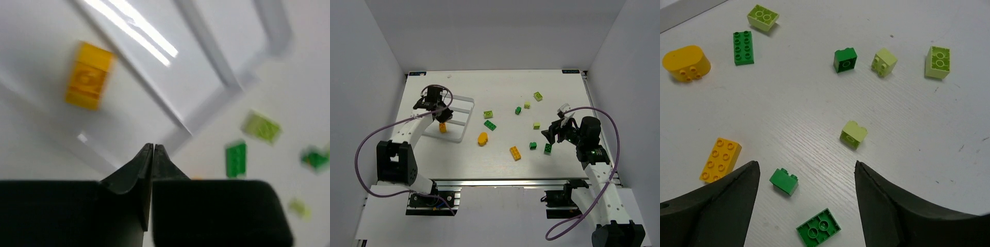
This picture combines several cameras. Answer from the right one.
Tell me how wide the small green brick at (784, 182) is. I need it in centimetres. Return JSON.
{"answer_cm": 2.2}
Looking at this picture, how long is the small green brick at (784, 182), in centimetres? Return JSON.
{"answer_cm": 3.5}
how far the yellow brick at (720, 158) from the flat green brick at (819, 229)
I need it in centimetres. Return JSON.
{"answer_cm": 16.4}
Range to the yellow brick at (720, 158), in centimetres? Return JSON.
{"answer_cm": 31.3}
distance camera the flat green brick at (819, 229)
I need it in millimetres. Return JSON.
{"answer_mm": 286}
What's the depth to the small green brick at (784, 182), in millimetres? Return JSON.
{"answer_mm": 294}
